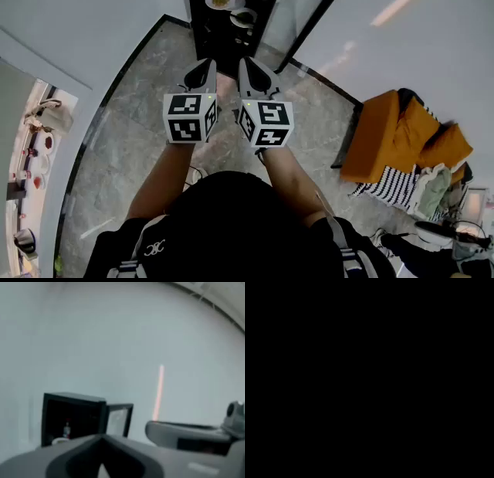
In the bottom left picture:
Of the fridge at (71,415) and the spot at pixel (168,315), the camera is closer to the fridge at (71,415).
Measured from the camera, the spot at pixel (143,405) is 89.1cm away.
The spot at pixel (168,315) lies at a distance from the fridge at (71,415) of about 150.9cm.
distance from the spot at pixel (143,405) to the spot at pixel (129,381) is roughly 25.4cm
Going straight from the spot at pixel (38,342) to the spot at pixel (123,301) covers 105.0cm.
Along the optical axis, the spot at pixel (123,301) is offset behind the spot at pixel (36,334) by 22.7cm.
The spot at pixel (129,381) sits 89.1cm from the camera.
